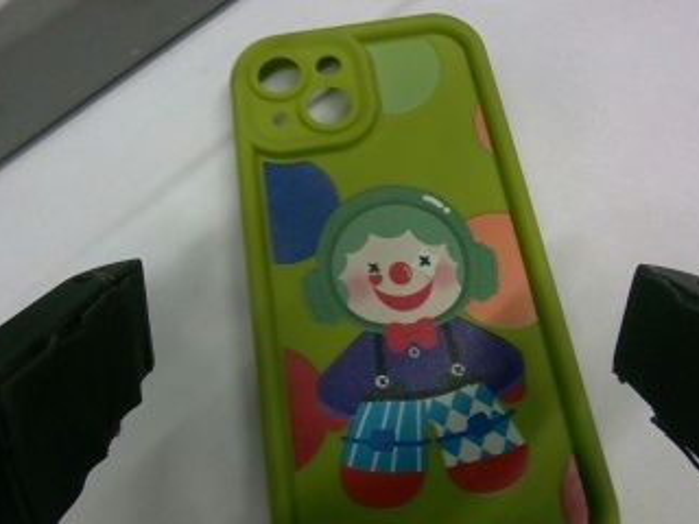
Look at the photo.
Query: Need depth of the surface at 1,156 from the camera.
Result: 140 mm.
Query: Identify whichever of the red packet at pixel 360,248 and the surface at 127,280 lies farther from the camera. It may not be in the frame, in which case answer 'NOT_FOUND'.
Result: NOT_FOUND
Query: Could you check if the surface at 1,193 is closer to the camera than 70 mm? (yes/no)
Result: No.
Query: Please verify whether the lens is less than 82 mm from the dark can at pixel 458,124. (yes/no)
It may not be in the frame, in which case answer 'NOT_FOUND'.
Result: NOT_FOUND
